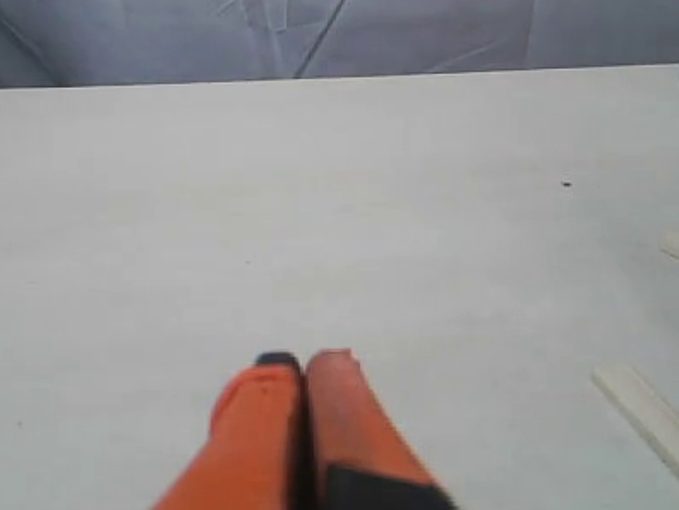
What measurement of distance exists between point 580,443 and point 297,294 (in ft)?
0.507

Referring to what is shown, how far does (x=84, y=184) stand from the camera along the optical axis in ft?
1.737

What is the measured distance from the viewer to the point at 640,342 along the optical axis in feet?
1.391

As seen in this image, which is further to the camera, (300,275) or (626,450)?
(300,275)

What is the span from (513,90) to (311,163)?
0.697 feet

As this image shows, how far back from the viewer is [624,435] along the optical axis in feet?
1.220

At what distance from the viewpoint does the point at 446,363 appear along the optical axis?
1.326ft

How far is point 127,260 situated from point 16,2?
1.589 feet

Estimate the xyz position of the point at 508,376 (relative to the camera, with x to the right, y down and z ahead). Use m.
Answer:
(0.077, 0.055, 0.398)

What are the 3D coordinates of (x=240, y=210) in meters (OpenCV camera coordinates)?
(-0.060, -0.027, 0.510)

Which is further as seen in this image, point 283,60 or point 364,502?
point 283,60

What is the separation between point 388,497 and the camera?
0.082 meters

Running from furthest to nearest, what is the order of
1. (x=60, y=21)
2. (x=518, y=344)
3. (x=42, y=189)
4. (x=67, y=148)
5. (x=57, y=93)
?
(x=60, y=21) → (x=57, y=93) → (x=67, y=148) → (x=42, y=189) → (x=518, y=344)

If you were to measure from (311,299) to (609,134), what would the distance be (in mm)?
299

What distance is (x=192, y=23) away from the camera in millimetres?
801

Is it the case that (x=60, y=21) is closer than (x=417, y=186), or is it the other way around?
(x=417, y=186)

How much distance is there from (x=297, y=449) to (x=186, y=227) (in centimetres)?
40.7

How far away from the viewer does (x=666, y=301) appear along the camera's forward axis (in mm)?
453

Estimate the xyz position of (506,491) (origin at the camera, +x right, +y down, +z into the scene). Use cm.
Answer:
(6.5, 9.1, 34.3)

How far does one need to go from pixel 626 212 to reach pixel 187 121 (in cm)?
30.8

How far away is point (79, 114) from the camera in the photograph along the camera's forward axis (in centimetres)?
61.6

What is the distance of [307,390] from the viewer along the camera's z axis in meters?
0.104

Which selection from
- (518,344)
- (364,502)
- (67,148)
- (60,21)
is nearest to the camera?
(364,502)
